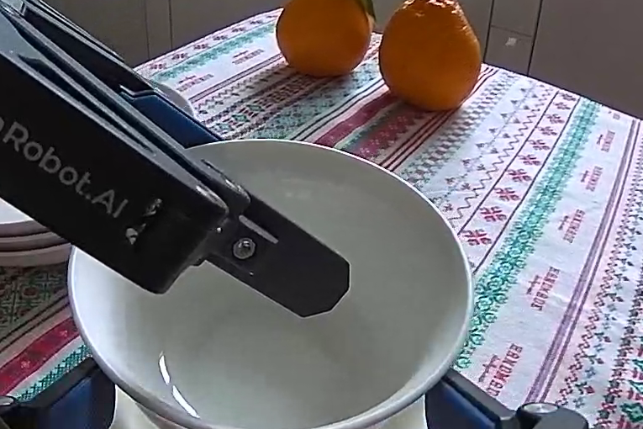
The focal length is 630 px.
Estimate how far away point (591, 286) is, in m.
0.316
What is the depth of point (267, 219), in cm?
13.1
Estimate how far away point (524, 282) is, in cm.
31.9
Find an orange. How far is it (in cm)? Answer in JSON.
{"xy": [429, 53], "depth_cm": 43.8}
